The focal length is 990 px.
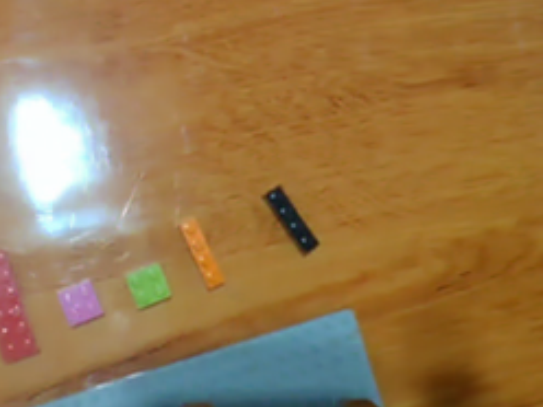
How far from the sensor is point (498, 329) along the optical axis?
0.473m

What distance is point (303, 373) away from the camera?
0.453m

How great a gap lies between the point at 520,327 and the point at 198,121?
0.572 feet

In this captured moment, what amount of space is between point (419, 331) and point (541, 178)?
91 millimetres

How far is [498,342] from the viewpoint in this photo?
473 mm

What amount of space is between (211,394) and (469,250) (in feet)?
0.445

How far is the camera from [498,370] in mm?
472

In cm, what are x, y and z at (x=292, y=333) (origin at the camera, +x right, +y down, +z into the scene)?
(0.9, 5.9, 45.3)

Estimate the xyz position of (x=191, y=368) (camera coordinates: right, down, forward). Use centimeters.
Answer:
(-3.6, 7.4, 44.3)

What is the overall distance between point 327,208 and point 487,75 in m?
0.097

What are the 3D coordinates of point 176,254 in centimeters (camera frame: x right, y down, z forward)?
(-4.3, 2.3, 44.7)

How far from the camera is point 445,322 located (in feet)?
1.538

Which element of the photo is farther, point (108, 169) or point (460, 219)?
point (460, 219)

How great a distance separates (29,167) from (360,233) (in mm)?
154

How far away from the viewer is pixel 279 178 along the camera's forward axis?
1.501 feet

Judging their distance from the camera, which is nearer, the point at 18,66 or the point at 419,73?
the point at 18,66

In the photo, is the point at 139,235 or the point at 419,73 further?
the point at 419,73

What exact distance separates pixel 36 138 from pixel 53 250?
0.051 meters

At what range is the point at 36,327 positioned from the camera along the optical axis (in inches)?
17.05

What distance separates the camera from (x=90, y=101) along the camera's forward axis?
44.4cm

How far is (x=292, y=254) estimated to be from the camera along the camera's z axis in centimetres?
45.7
